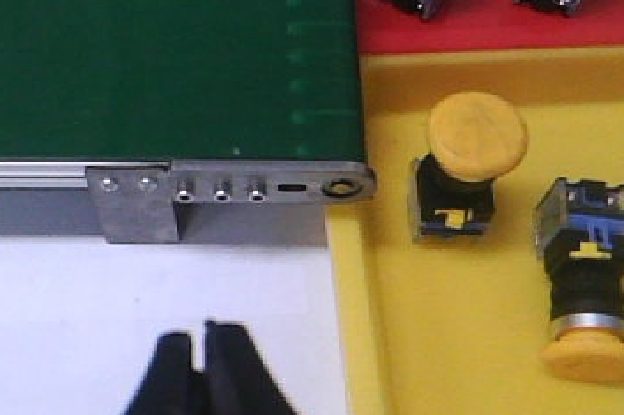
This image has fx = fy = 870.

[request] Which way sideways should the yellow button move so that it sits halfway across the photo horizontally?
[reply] left
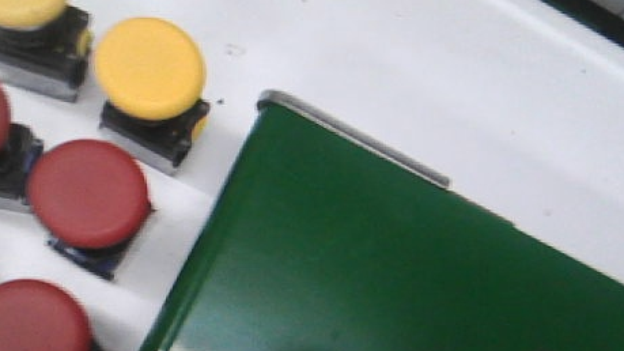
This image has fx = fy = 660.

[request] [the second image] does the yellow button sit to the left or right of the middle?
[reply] left
